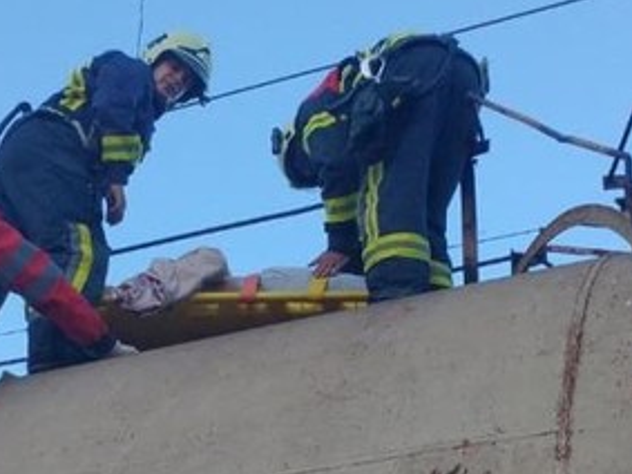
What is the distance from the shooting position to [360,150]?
661 cm

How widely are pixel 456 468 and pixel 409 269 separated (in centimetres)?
182

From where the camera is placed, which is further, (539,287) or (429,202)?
(429,202)

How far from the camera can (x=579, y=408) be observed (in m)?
4.29

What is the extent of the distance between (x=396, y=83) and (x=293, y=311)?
105cm

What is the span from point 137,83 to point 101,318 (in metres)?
1.36

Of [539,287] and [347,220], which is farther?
[347,220]

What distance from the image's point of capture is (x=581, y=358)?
4.43 meters

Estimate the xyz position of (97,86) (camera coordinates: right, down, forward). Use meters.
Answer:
(-0.91, -0.63, 7.15)

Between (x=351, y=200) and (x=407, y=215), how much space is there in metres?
0.71

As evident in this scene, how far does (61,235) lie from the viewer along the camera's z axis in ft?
22.2

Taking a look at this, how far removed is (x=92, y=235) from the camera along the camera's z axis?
684 centimetres

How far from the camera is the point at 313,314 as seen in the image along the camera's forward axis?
6.03 meters

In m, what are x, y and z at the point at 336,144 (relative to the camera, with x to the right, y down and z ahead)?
(0.08, -0.37, 6.82)

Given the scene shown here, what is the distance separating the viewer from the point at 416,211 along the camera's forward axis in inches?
248

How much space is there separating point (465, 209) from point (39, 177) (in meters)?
1.73

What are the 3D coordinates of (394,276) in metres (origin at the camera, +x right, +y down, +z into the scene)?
(0.27, 0.14, 6.06)

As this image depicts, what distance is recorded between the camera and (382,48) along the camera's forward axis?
264 inches

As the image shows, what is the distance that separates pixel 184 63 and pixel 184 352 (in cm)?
233

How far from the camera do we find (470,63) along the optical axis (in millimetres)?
6802
